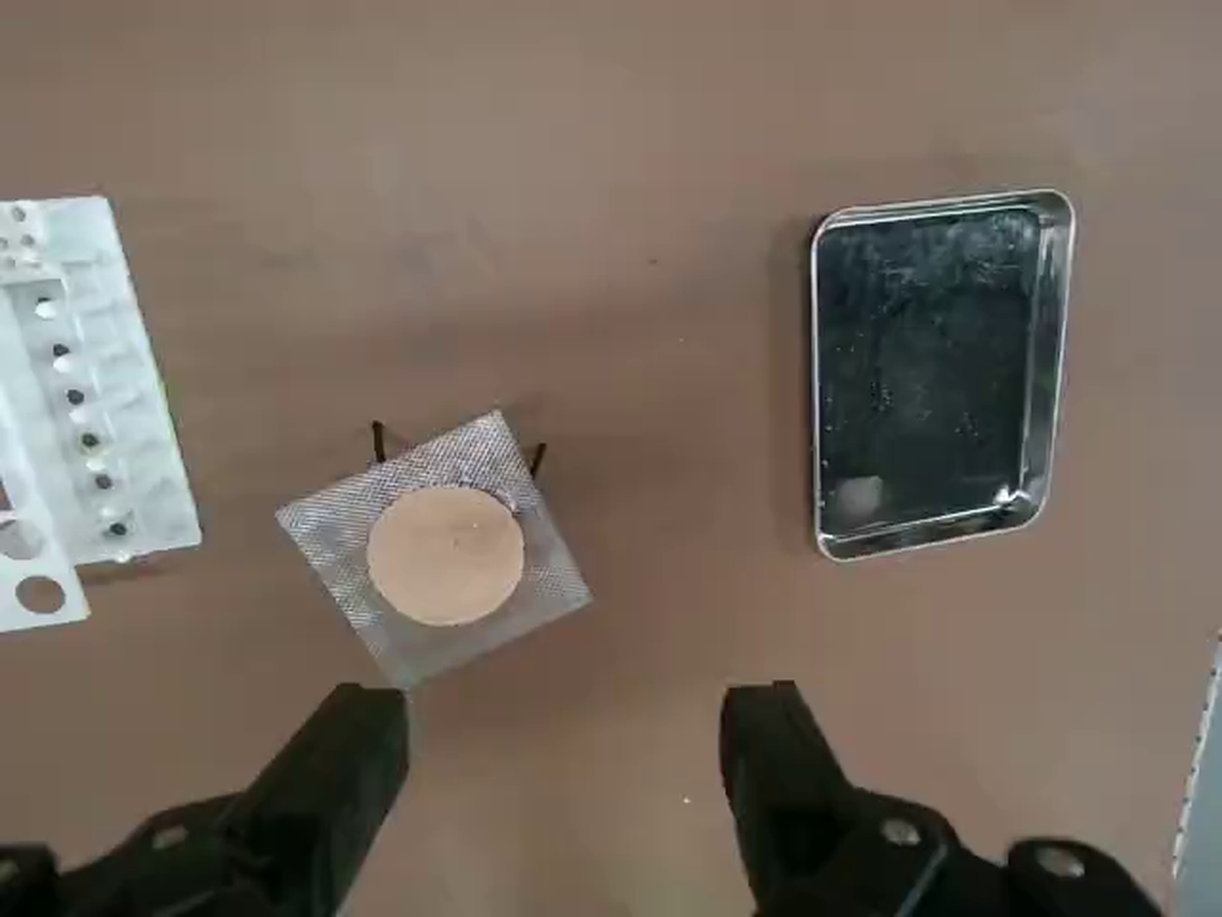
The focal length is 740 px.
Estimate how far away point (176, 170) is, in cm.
42.7
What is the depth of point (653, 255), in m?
0.496
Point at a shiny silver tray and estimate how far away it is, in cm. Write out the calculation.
Location: (936, 295)
Opposite edges: (941, 200), (946, 539)
Apparent size = sqrt((946 - 941)**2 + (539 - 200)**2) = 339 px
Actual size ~ 26.2 cm
Distance from the camera = focal length * actual size / apparent size = 740 * 26.2 / 339 = 57.2 cm
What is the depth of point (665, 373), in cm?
52.3
